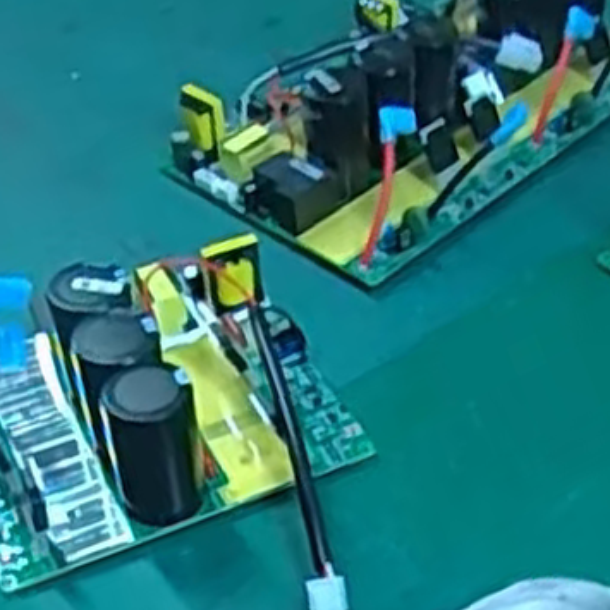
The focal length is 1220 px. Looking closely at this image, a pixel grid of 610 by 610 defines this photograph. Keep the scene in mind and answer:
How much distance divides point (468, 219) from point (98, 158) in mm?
185

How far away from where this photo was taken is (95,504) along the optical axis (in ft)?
1.395

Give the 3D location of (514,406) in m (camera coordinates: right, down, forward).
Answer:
(0.080, 0.039, 0.459)

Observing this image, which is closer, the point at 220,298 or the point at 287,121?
the point at 220,298

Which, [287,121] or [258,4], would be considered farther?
[258,4]

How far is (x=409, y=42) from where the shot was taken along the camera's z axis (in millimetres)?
560

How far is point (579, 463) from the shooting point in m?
0.436

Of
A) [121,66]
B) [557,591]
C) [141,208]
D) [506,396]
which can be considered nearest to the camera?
[557,591]

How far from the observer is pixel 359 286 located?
1.696 feet

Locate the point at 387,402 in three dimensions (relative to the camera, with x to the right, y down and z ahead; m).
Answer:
(0.031, 0.037, 0.463)

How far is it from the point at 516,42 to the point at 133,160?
19.5 cm

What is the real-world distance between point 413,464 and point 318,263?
0.120 meters

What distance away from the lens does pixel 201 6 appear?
69.5 cm

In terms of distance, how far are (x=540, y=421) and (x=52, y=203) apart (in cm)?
26.2

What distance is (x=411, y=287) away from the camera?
518 millimetres

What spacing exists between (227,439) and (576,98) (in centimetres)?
26.2

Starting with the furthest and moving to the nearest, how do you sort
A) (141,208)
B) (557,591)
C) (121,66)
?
(121,66)
(141,208)
(557,591)

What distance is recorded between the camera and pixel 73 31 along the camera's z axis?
0.696 meters

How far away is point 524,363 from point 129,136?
0.241 m

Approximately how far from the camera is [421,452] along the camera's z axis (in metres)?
0.442

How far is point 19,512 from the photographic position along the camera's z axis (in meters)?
0.420

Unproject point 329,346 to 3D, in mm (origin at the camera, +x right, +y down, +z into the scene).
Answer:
(10, 17, 485)

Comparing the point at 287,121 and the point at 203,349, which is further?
the point at 287,121
